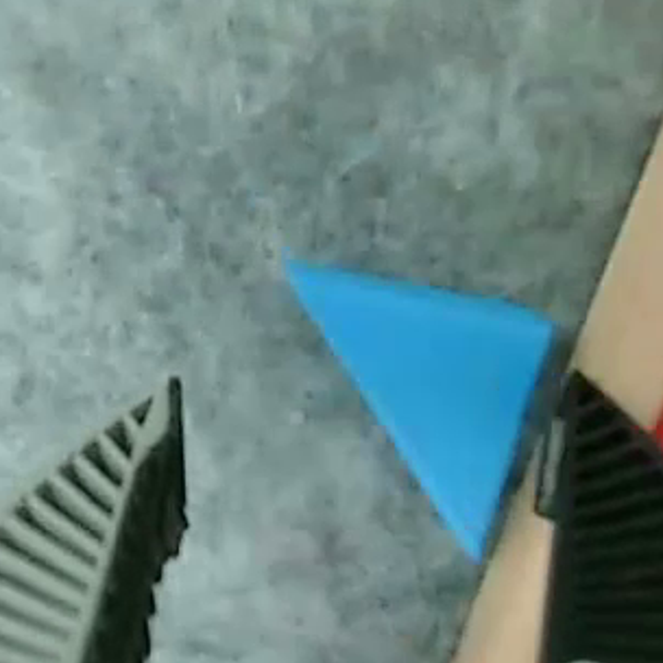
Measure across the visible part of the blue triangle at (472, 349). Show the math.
Physical span ≈ 2.3 cm
Edges: (374, 414), (532, 310)
Span in pixels = √((532 − 374)² + (414 − 310)²) = 189 px
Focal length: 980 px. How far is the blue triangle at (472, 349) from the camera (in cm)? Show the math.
Distance from the camera = focal length × physical span / span in pixels = 980 × 2.3 / 189 = 11.9 cm
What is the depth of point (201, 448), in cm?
13.2
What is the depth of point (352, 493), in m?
0.135
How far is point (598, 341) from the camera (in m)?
0.123
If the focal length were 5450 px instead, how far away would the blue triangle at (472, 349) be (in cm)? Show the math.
Distance from the camera = focal length × physical span / span in pixels = 5450 × 2.3 / 189 = 66.3 cm
